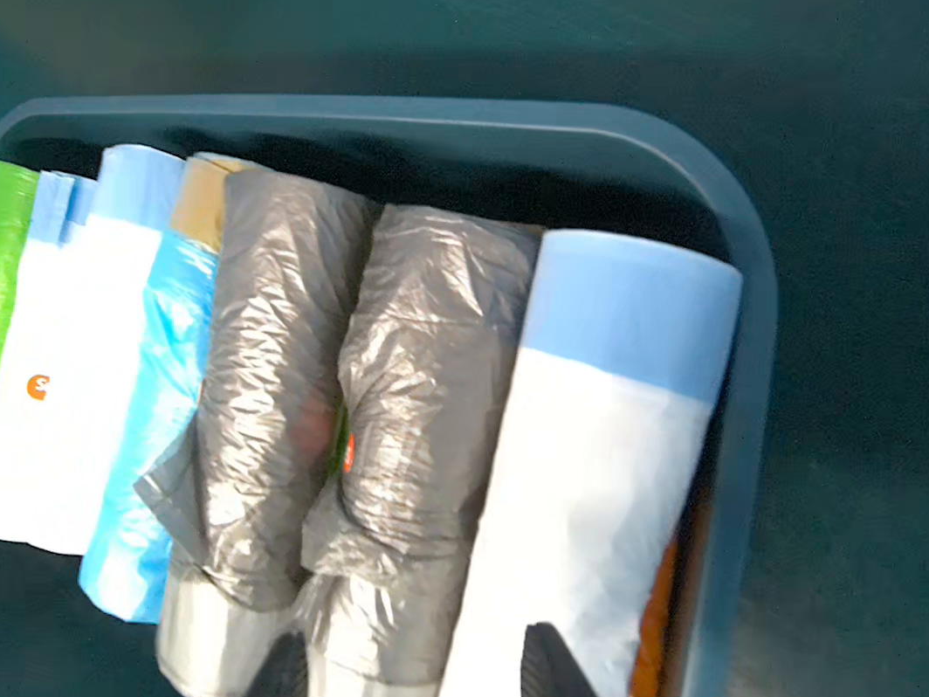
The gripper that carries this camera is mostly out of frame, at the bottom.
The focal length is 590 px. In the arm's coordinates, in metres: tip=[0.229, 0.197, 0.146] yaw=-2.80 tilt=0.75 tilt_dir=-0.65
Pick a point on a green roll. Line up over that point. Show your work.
Green roll: at (1, 187)
Where the gripper would land: (507, 606)
Error right in the picture ≈ -0.223 m
Error up in the picture ≈ 0.138 m
Picture right, in the arm's axes = (cos(yaw), sin(yaw)) = (cos(-2.80), sin(-2.80)) = (-0.942, -0.335)
Picture up, in the arm's axes = (-sin(yaw), cos(yaw)) = (0.335, -0.942)
Move = error right × picture right + error up × picture up = -0.223 × (-0.942, -0.335) + 0.138 × (0.335, -0.942) = (0.256, -0.055) m
Target = tip + move = (0.229, 0.197) + (0.256, -0.055) = (0.485, 0.142) m
Distance to move = √(0.256² + (-0.055)²) = 0.262 m
Lined up already (within 0.02 m)? 0.262 ≥ 0.02, so no
